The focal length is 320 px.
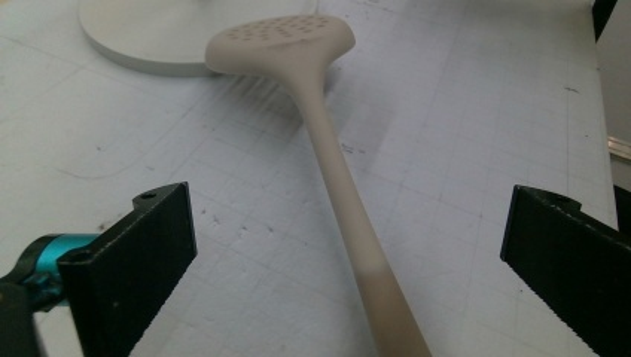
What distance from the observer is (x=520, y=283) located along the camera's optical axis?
0.165 meters

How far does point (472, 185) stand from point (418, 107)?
0.071m

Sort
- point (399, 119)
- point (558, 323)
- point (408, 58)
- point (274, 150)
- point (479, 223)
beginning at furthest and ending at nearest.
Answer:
point (408, 58) > point (399, 119) > point (274, 150) > point (479, 223) > point (558, 323)

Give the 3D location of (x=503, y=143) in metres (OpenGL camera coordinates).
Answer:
(0.130, 0.024, -0.222)

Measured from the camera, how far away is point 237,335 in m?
0.146

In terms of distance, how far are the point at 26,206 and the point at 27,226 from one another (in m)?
0.015

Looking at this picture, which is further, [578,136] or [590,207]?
[578,136]

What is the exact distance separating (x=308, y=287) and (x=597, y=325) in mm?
113

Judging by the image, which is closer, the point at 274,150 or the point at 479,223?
the point at 479,223

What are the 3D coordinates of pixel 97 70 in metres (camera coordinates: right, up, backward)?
(-0.167, 0.083, -0.245)

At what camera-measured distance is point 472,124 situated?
23.2 cm

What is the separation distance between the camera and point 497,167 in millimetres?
209

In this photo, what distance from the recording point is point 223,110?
226 millimetres

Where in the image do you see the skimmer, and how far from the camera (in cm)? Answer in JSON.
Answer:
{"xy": [328, 140], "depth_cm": 16.9}

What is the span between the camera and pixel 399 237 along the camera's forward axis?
0.177m

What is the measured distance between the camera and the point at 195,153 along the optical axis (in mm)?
204

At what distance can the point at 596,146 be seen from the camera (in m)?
0.225
